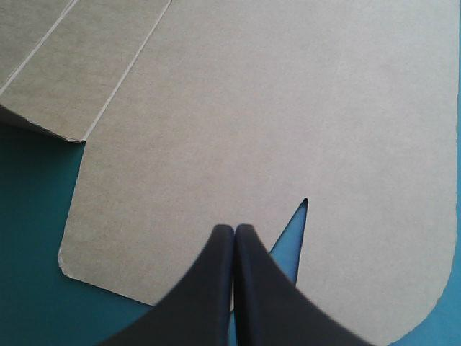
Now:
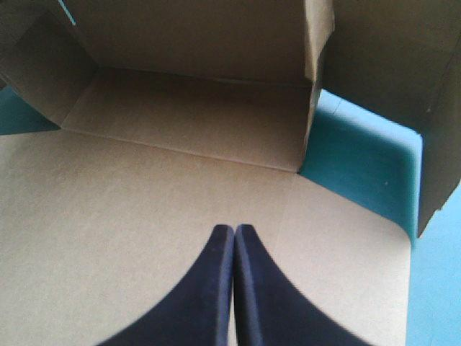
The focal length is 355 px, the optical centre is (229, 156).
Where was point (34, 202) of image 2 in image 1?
out of view
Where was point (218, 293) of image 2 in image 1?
on the gripper
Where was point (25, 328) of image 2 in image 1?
out of view
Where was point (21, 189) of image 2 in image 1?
out of view
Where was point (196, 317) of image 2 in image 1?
on the gripper
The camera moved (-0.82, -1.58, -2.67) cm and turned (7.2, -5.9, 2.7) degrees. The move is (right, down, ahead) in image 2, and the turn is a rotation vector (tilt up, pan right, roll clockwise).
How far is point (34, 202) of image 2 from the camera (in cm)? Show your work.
Same point in image 1: out of view, so can't triangulate
Estimated depth ≈ 34.0 cm
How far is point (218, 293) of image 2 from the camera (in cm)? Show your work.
Same point in image 1: it moves with the camera, so can't triangulate
Estimated depth ≈ 7.8 cm
